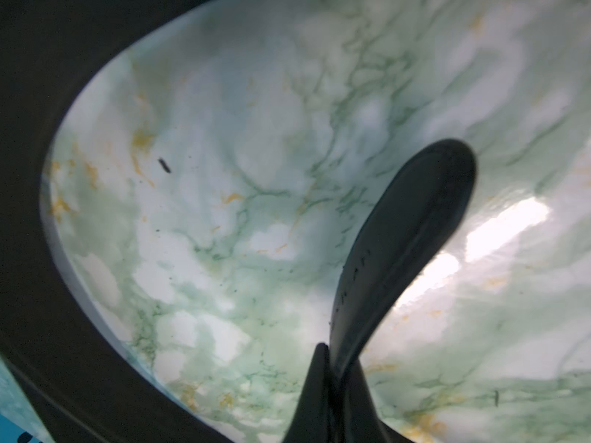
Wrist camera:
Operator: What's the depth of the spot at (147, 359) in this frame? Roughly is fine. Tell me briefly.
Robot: In this image, the depth of the spot at (147, 359) is roughly 8 inches.
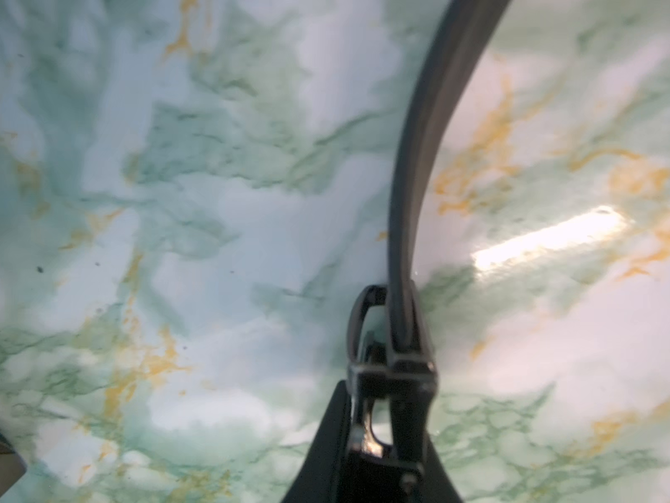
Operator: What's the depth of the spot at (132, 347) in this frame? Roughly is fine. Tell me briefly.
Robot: In this image, the depth of the spot at (132, 347) is roughly 5 inches.
